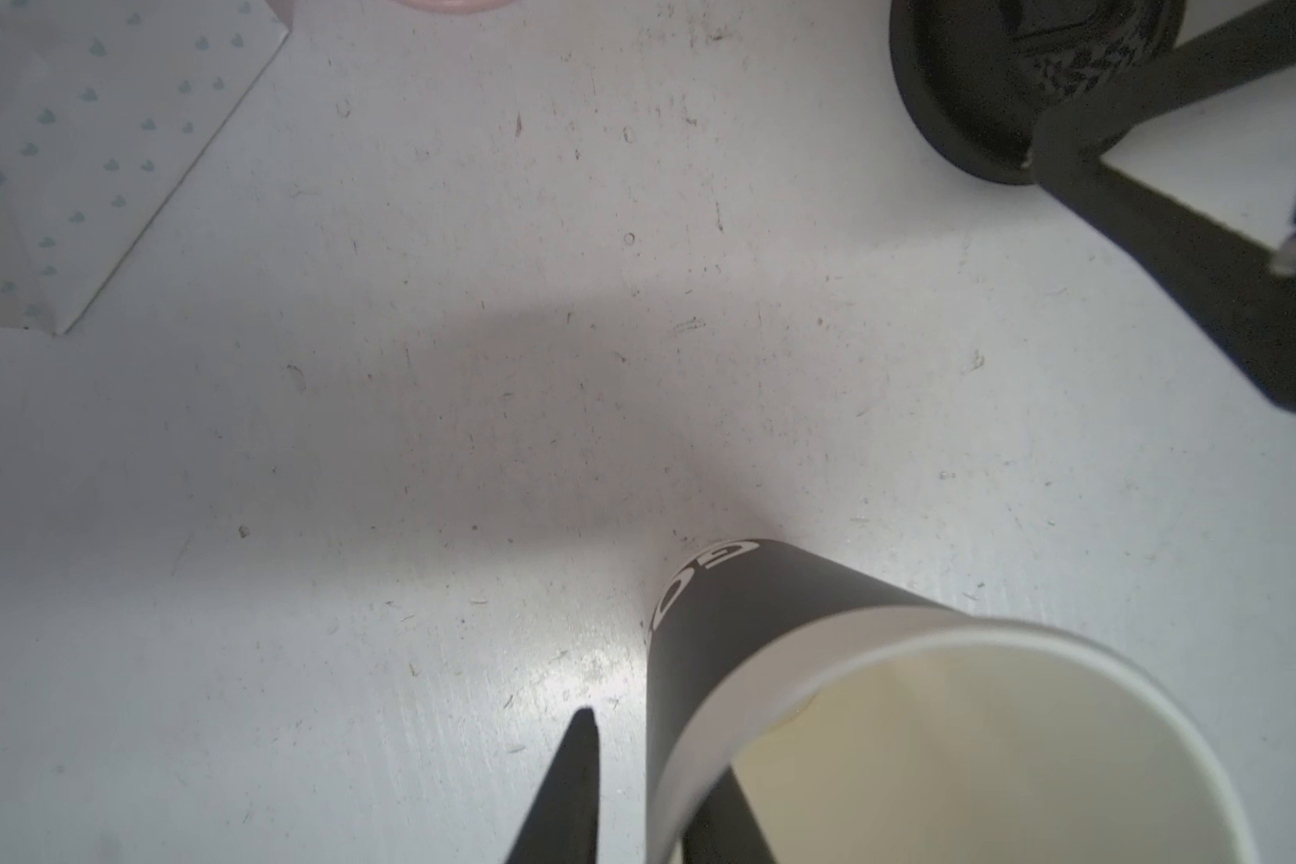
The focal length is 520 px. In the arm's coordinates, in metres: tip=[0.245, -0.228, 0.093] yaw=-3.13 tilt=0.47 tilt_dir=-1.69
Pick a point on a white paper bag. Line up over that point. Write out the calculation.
White paper bag: pixel (40, 64)
Where the gripper would land: (605, 602)
Gap right in the picture ≈ -0.124 m
Gap up in the picture ≈ 0.127 m
Picture right, in the arm's axes = (cos(yaw), sin(yaw)) = (cos(-3.13), sin(-3.13)) = (-1.000, -0.012)
Picture up, in the arm's axes = (-sin(yaw), cos(yaw)) = (0.012, -1.000)
Move = gap right × picture right + gap up × picture up = -0.124 × (-1.000, -0.012) + 0.127 × (0.012, -1.000) = (0.126, -0.126) m
Goal = tip + move = (0.245, -0.228) + (0.126, -0.126) = (0.371, -0.354) m
Distance to move = √(0.126² + (-0.126)²) = 0.178 m
Already lined up (within 0.02 m)? 0.178 ≥ 0.02, so no
